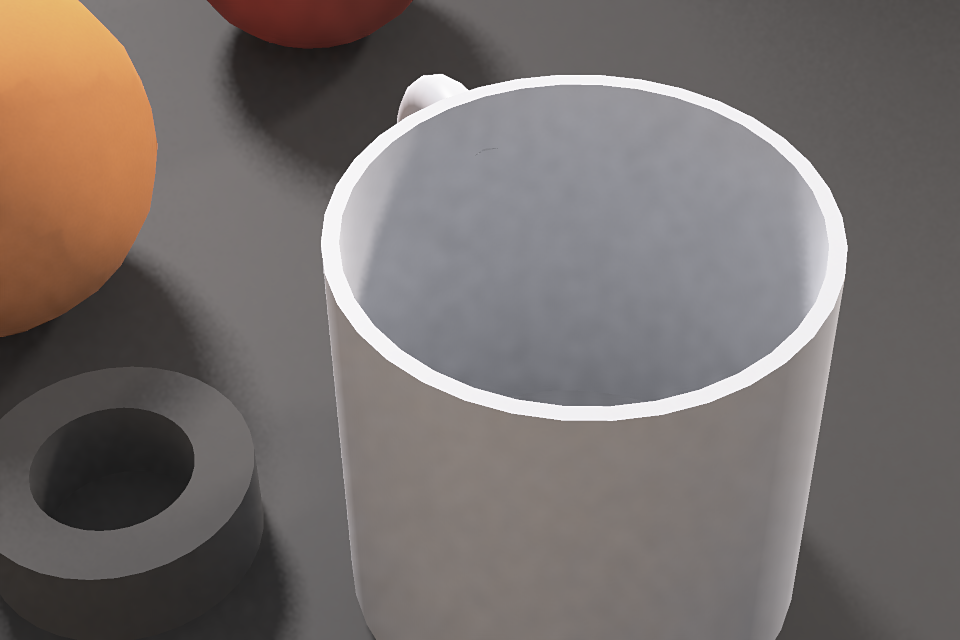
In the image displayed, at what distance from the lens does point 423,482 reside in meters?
0.300

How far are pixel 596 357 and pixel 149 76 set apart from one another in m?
0.164

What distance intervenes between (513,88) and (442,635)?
3.91 inches

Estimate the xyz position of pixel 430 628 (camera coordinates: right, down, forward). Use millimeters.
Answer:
(-9, 55, 327)

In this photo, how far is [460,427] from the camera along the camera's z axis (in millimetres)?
285

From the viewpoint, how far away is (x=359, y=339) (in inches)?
11.48

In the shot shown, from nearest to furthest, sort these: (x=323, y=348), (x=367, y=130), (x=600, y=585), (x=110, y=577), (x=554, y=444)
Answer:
(x=554, y=444)
(x=600, y=585)
(x=110, y=577)
(x=323, y=348)
(x=367, y=130)

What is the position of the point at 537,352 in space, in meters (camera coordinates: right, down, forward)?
(0.012, 0.007, 0.384)

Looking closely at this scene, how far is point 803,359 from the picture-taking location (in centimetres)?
29.0

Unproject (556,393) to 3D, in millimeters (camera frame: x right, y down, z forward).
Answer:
(16, 16, 392)

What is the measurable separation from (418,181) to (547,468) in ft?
0.246

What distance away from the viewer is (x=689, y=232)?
35.3 centimetres

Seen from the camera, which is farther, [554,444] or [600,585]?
[600,585]

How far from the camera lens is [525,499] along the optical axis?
11.45 inches

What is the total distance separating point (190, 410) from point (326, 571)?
0.139ft

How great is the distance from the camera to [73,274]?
38.4 centimetres

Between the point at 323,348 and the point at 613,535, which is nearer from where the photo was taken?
the point at 613,535

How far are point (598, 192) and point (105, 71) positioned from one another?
0.108m

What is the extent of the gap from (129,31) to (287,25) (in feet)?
0.189

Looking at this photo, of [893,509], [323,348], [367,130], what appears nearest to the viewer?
[893,509]

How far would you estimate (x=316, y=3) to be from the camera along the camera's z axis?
1.500 ft

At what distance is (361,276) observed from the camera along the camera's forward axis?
0.332 m
